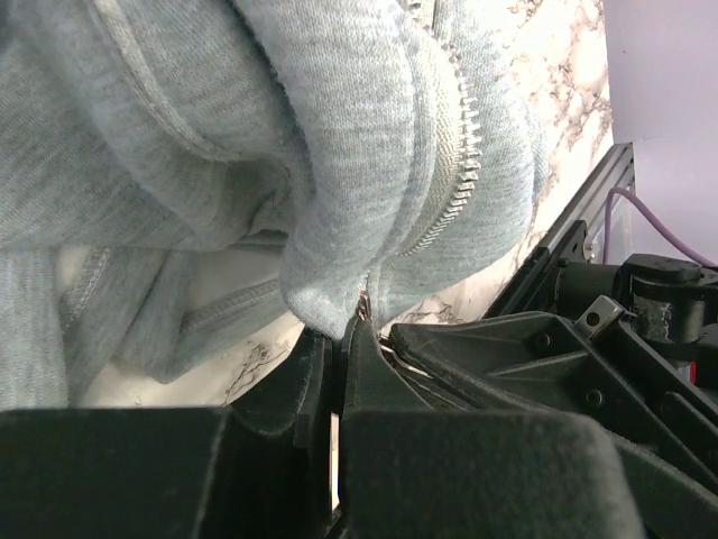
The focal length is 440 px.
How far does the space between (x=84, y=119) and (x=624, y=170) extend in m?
0.675

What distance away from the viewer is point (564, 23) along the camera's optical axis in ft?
1.428

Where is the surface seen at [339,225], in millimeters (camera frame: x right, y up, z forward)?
(-5, 11, 94)

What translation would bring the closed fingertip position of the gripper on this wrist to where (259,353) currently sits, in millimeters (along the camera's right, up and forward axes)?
(-42, -18, 59)

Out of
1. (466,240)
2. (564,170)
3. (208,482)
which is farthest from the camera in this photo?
(564,170)

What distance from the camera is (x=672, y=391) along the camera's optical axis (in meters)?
0.162

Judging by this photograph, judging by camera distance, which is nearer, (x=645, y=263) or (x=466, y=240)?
(x=466, y=240)

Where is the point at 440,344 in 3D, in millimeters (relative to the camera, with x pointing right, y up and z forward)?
(28, -25, 159)

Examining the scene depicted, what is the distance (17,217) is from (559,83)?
0.468 meters

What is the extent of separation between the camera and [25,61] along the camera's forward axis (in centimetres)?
11.1

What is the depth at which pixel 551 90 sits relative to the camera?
426 mm

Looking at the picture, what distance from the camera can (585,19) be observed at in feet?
1.550

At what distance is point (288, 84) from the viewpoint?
0.082 meters

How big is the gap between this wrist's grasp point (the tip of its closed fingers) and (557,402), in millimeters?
86

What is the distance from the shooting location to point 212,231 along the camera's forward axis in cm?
13.9

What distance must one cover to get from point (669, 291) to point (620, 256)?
32.9 centimetres

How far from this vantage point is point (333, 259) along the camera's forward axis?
0.103 meters

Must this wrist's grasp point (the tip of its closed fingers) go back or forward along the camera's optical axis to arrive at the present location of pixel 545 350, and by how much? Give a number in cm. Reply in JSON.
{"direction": "forward", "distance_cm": 3.8}

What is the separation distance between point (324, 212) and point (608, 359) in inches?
5.91

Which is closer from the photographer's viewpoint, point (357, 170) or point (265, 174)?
point (357, 170)

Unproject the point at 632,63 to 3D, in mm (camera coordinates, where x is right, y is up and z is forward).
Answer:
(347, 272, 560)

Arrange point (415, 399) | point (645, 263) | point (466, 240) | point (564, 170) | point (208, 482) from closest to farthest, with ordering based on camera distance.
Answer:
point (208, 482) < point (415, 399) < point (466, 240) < point (645, 263) < point (564, 170)

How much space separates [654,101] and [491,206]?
61.4 centimetres

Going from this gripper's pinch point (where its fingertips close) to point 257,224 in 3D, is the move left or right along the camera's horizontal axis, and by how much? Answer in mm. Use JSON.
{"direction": "left", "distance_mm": 29}

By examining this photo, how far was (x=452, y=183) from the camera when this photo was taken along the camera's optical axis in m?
0.102

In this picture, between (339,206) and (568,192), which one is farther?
(568,192)
